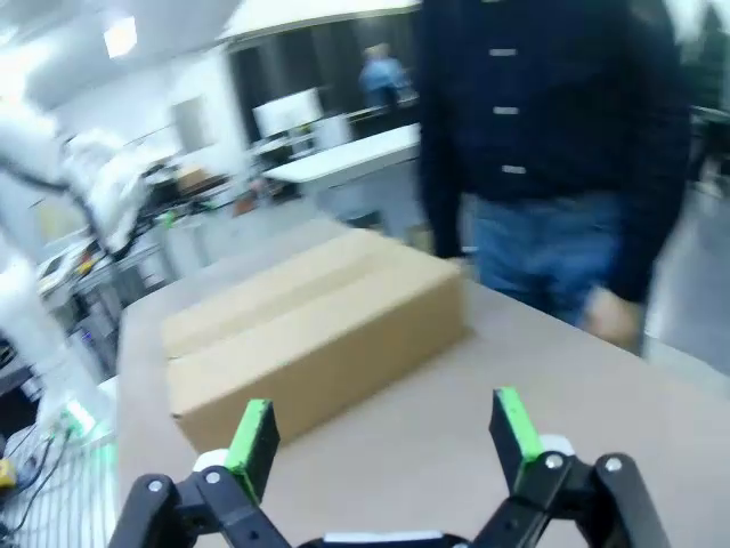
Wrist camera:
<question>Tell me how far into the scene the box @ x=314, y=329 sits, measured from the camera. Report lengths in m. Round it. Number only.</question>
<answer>0.43</answer>
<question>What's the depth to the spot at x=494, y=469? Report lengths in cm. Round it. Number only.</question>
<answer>34</answer>
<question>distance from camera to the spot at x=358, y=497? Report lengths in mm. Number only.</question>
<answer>345</answer>
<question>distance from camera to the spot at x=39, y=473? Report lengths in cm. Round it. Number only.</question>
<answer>58</answer>
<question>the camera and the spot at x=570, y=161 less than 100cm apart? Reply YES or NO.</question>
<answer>YES</answer>
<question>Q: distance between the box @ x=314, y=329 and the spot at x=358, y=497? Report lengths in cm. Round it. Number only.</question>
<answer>18</answer>
